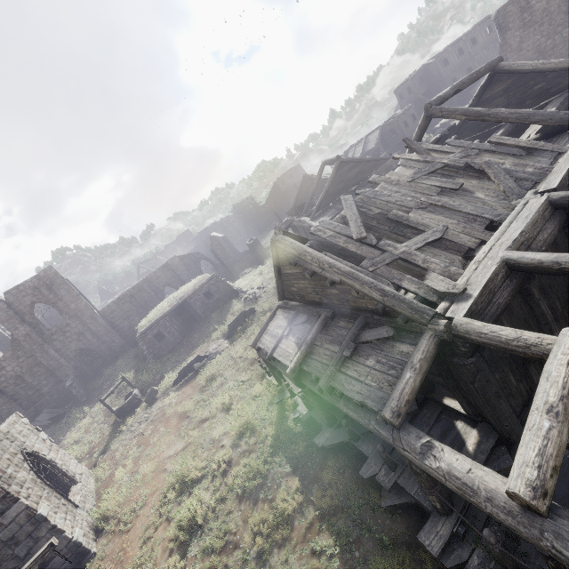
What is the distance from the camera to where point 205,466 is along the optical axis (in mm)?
12039

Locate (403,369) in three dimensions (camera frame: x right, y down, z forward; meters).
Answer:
(2.61, 1.87, 6.26)

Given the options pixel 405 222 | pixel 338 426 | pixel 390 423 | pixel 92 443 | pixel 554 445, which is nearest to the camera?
pixel 554 445

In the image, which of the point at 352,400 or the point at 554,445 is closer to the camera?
the point at 554,445

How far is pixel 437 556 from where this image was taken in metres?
5.68

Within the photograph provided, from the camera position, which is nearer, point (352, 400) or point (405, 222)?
point (352, 400)

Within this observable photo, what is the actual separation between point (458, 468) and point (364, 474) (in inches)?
166

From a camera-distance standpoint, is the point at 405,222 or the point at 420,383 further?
the point at 405,222

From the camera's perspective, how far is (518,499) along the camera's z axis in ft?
12.0

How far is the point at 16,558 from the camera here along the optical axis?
9852 mm

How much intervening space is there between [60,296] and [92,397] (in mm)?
10323

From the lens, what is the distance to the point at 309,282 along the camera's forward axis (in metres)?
9.71

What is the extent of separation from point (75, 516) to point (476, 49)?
59.2 m

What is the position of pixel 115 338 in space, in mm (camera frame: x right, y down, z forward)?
(-17459, 5545, 29328)

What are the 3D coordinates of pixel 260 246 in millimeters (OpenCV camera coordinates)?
(-3232, -5184, 39031)

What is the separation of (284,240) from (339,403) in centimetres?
505

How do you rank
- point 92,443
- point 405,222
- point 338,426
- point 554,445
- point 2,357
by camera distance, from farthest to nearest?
point 2,357 > point 92,443 > point 338,426 > point 405,222 > point 554,445

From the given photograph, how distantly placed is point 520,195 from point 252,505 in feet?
40.8

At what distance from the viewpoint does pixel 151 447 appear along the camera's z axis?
15.5m

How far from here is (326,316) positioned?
974 cm

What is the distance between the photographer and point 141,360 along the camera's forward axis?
24812mm

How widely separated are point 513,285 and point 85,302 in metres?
33.3

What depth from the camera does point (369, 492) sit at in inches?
310
